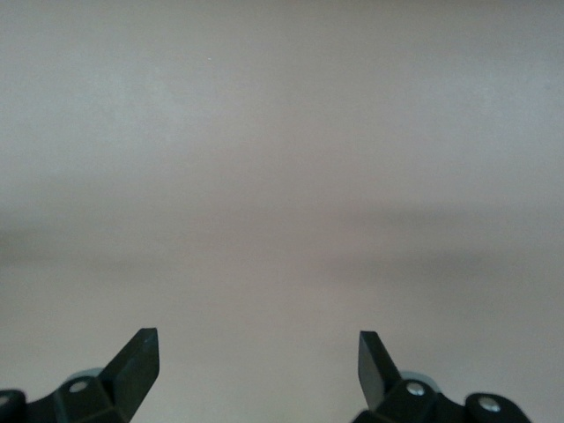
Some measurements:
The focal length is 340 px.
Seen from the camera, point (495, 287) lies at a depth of 21.5 in.
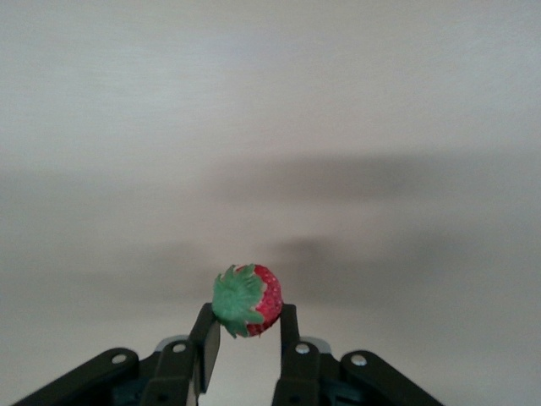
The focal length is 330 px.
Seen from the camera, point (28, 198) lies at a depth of 8.9 in.
